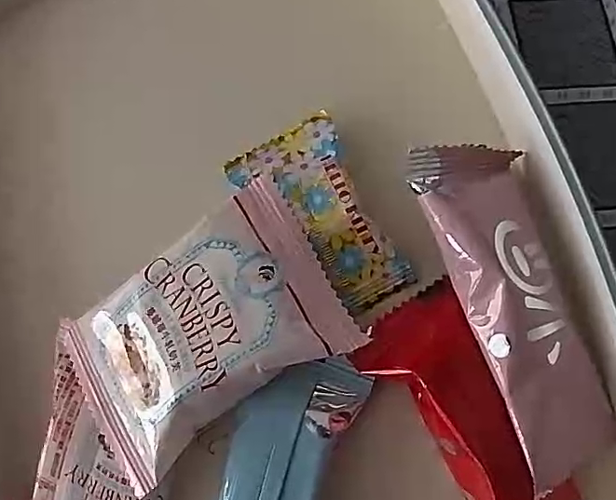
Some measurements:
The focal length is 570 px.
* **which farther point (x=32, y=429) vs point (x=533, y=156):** point (x=32, y=429)
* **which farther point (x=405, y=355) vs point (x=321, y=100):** point (x=321, y=100)
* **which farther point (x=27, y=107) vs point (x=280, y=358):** point (x=27, y=107)
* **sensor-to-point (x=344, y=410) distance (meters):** 0.150
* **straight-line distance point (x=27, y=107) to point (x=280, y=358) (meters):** 0.149
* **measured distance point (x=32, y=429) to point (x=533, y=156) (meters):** 0.183
